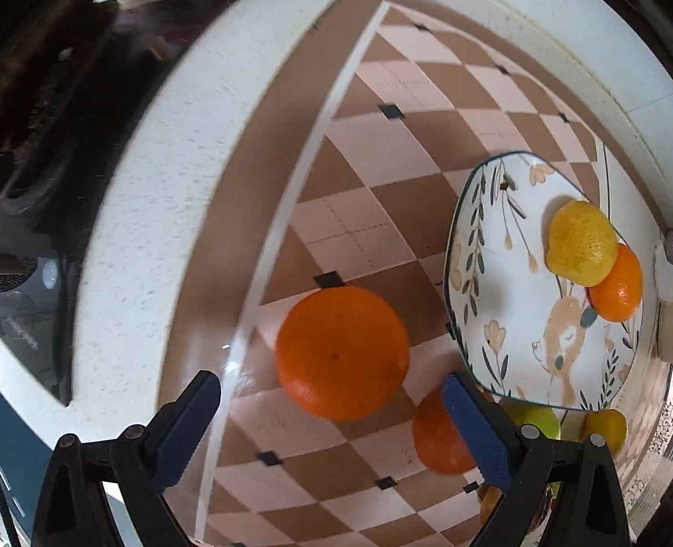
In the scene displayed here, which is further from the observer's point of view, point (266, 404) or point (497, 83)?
point (497, 83)

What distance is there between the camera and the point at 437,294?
16.0 centimetres

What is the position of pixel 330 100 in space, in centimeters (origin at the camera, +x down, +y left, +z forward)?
(-11.3, 0.3, 15.7)

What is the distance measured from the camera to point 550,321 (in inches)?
6.31

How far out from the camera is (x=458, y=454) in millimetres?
108

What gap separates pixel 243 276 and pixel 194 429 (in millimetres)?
90

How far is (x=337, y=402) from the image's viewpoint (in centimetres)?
10.7

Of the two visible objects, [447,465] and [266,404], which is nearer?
[447,465]

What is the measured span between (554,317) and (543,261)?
0.146ft

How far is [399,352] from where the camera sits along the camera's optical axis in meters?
0.115

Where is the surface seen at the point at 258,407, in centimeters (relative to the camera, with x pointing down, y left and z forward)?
(8.0, 4.7, 14.8)

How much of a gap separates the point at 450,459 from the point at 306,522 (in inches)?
5.17

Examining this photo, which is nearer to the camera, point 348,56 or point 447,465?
point 447,465

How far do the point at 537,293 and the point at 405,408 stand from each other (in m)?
0.123

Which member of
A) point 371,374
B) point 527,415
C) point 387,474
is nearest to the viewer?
point 371,374

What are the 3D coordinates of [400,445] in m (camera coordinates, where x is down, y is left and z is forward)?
(0.113, -0.044, 0.156)

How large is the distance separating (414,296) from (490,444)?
101 millimetres

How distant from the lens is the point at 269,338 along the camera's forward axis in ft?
0.493

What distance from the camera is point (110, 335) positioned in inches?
5.51

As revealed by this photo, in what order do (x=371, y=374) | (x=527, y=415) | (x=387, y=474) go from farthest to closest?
1. (x=387, y=474)
2. (x=527, y=415)
3. (x=371, y=374)

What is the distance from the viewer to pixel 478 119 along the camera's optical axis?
167 millimetres

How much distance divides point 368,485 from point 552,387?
15.5cm

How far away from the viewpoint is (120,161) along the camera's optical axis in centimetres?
14.3
